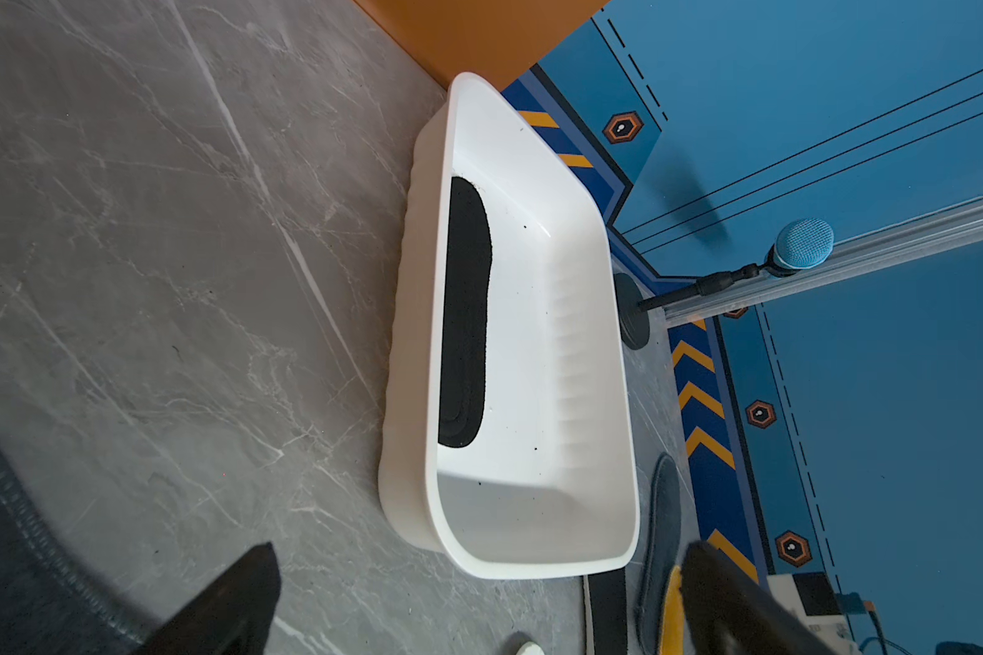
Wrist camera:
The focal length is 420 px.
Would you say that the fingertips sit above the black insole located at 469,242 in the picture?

No.

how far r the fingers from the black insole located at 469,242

I'd put it at 30.9 cm.

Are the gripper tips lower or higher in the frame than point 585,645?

The gripper tips are higher in the frame.

